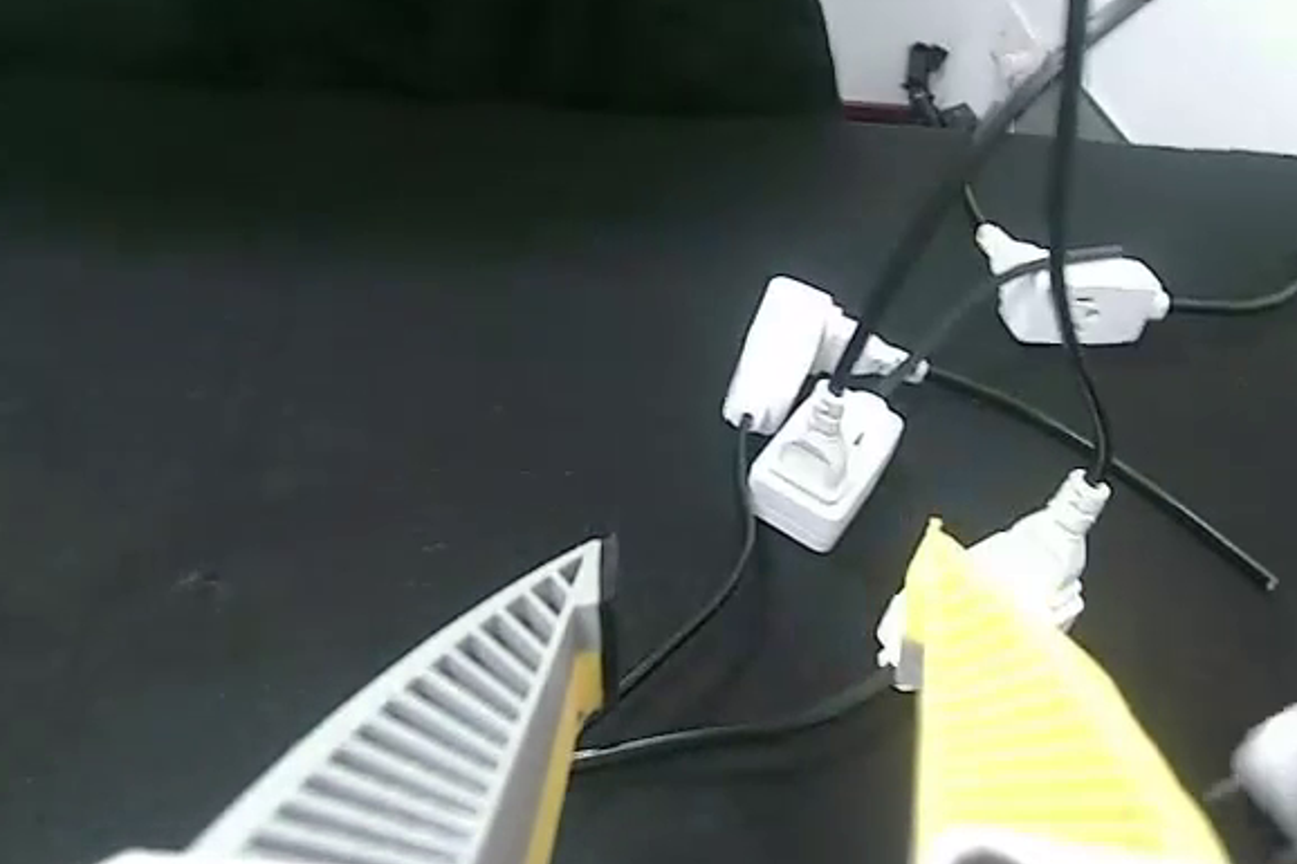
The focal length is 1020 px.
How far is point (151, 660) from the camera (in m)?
0.245
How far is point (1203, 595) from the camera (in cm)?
30.5
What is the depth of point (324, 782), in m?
0.084
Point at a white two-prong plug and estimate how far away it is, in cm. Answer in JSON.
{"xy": [822, 463], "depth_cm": 28.0}
